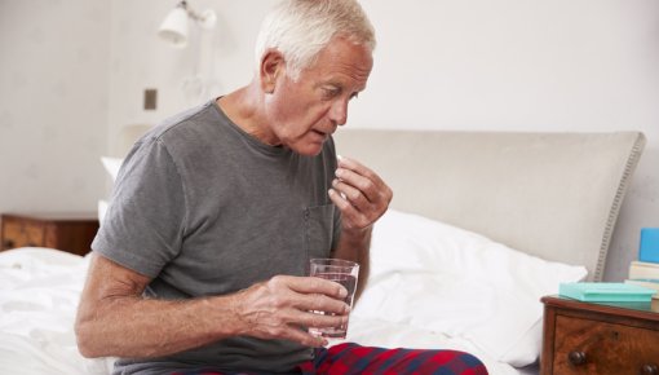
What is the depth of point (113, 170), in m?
3.271
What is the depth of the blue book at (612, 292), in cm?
166.8
